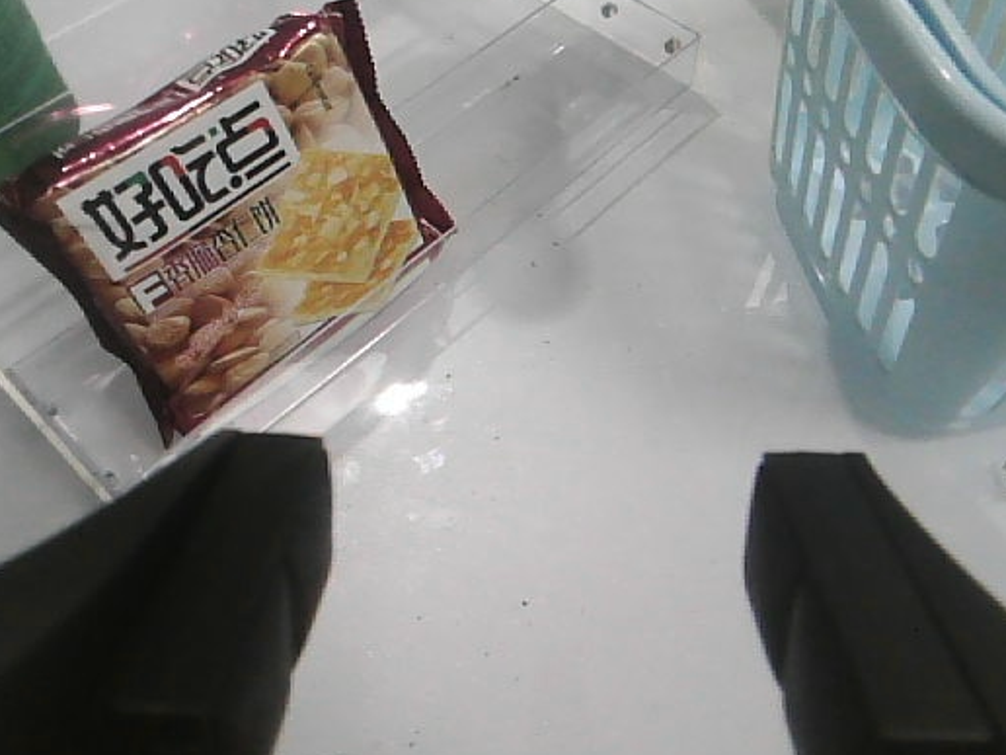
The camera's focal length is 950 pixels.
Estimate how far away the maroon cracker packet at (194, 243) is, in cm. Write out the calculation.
True size ≈ 13.6 cm
Edges: (87, 314), (390, 115)
Size in the image = √((390 − 87)² + (314 − 115)²) = 363 px
Depth = focal length × true size ÷ size in the image = 950 × 13.6 ÷ 363 = 35.6 cm
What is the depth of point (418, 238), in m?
0.42
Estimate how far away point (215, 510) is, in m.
0.10
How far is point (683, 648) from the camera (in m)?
0.34
